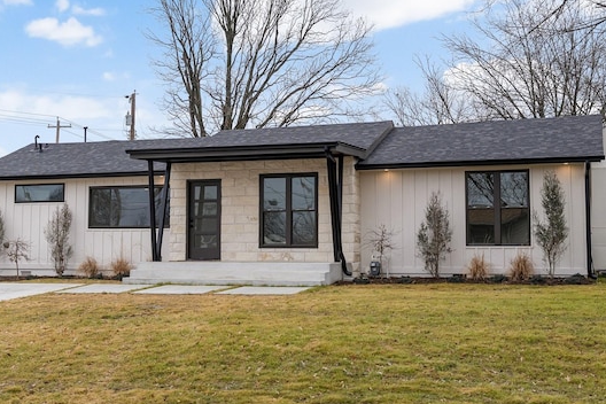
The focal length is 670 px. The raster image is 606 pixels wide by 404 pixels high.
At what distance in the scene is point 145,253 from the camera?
53.4ft

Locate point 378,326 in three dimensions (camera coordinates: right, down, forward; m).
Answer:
(0.85, 1.41, 7.68)

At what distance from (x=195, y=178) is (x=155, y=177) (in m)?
1.50

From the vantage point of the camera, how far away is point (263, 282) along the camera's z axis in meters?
13.1

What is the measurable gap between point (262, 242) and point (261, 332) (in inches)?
289

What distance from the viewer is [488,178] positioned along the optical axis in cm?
1403

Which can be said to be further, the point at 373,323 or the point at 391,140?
the point at 391,140

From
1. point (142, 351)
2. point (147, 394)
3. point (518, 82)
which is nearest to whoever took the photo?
point (147, 394)

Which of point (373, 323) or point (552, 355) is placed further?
point (373, 323)

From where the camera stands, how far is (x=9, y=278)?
1625 cm

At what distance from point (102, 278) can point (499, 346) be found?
11.3 metres

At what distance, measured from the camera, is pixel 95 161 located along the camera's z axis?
17.6m

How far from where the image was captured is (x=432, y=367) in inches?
238

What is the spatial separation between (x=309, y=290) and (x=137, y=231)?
6.21m

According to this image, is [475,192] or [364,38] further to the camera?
[364,38]

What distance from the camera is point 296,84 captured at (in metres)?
28.7

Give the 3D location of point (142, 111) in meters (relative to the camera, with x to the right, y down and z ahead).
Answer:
(-7.80, -4.39, 32.51)

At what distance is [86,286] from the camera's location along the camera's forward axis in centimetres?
1328

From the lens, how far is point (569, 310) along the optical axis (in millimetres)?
8552

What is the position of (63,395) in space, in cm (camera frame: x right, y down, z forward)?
(-210, 170, 586)

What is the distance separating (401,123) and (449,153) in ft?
52.3

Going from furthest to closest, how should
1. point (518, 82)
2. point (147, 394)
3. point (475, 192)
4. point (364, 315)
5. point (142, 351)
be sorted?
1. point (518, 82)
2. point (475, 192)
3. point (364, 315)
4. point (142, 351)
5. point (147, 394)

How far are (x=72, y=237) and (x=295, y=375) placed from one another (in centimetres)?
1225
